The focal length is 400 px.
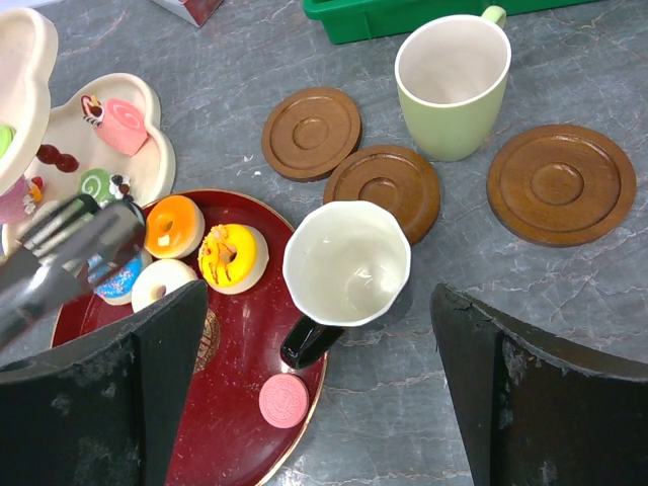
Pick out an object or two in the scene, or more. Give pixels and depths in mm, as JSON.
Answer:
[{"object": "pale green mug", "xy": [453, 71], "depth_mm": 339}, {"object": "orange donut", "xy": [173, 226], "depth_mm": 400}, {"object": "yellow donut", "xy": [234, 258], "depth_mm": 371}, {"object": "black mug", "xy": [346, 261], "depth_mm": 325}]

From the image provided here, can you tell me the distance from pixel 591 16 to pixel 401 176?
0.786ft

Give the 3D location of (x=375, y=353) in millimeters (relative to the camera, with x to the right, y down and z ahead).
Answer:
(45, 94, 340)

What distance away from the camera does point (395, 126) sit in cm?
40.1

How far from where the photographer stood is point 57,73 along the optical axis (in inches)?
23.58

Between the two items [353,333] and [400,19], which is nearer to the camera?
[353,333]

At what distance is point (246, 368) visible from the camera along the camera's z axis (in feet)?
1.20

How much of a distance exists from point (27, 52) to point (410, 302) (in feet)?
1.43

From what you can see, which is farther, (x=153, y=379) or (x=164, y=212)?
(x=164, y=212)

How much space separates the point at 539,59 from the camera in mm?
378

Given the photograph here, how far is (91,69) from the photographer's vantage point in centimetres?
57.6

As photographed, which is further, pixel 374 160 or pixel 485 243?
pixel 374 160

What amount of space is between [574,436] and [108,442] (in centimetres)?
9.0

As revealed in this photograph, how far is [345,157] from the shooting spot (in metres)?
0.40

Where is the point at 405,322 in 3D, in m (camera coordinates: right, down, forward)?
(0.071, 0.067, 0.341)

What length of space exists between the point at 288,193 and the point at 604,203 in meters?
0.28

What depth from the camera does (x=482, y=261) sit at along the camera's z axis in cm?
33.7

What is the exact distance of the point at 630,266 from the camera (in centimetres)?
30.3
